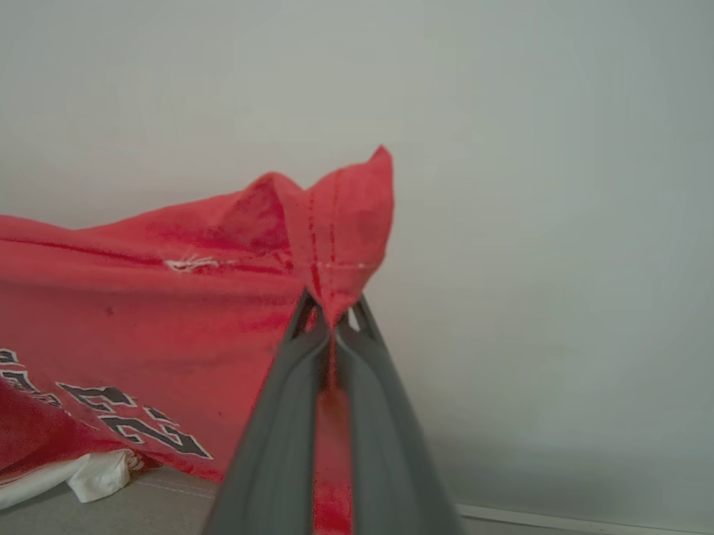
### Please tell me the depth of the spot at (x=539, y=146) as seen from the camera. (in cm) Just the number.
22.2

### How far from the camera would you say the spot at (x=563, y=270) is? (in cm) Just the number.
26.9

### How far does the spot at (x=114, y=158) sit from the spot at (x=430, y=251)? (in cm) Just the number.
24.0

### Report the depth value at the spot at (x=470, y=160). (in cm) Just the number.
23.0

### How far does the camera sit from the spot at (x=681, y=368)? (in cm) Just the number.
31.2

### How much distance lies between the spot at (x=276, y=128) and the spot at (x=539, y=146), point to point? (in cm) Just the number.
16.1

